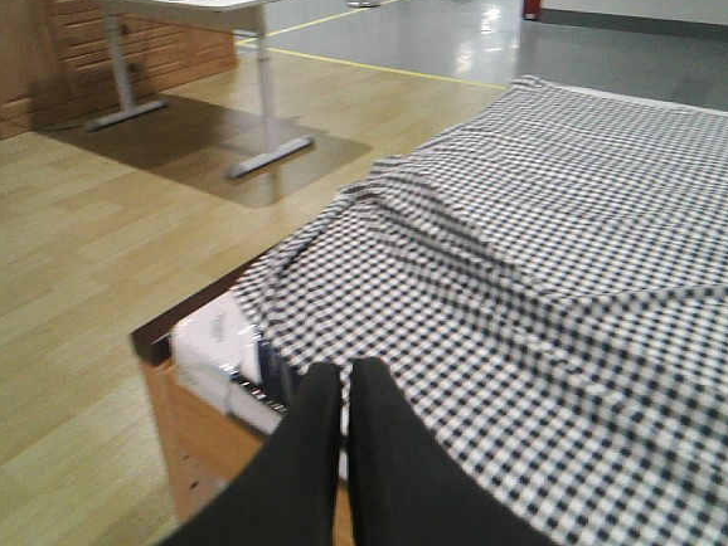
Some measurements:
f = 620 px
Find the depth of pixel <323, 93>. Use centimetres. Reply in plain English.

That's 340 cm.

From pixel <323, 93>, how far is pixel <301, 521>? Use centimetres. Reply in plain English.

My estimate is 349 cm.

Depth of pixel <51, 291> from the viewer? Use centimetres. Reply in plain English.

About 185 cm.

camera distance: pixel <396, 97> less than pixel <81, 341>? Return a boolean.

false

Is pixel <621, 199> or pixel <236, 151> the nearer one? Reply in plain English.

The nearer one is pixel <621, 199>.

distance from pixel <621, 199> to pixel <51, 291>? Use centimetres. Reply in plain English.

159 cm

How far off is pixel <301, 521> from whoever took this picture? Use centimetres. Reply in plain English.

It's 7 cm away.

